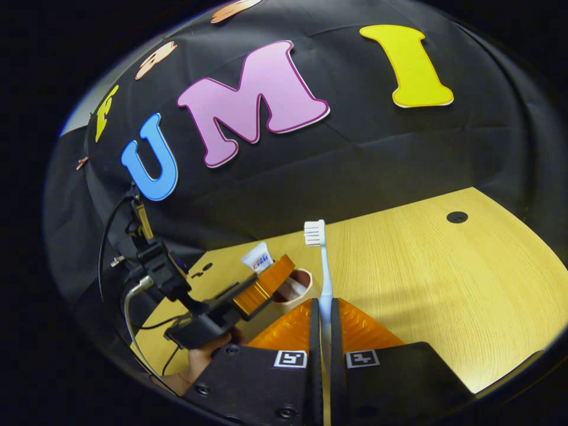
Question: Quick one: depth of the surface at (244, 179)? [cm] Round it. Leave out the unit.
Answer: 52

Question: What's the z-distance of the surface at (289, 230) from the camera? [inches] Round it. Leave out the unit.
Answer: 24

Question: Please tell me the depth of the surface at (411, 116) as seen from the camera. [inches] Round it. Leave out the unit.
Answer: 12

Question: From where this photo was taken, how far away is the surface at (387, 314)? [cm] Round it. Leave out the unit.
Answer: 20

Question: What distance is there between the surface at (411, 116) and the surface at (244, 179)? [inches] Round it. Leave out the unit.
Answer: 18

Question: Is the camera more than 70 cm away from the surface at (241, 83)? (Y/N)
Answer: N

